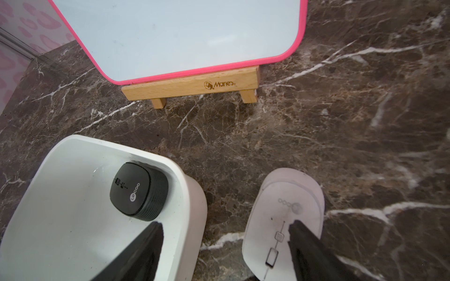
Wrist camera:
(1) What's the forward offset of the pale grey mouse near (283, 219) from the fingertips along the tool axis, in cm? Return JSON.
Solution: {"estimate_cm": 3.1}
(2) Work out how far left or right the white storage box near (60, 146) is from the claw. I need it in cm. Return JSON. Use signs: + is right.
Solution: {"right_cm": -23.1}
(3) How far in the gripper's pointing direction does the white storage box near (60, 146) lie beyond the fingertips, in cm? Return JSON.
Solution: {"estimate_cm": 13.1}
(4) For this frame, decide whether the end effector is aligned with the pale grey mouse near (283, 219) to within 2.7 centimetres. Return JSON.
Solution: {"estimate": false}
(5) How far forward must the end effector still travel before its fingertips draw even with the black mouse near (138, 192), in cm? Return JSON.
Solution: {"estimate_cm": 8.1}
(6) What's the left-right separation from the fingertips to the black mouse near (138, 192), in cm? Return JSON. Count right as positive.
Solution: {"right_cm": -10.4}
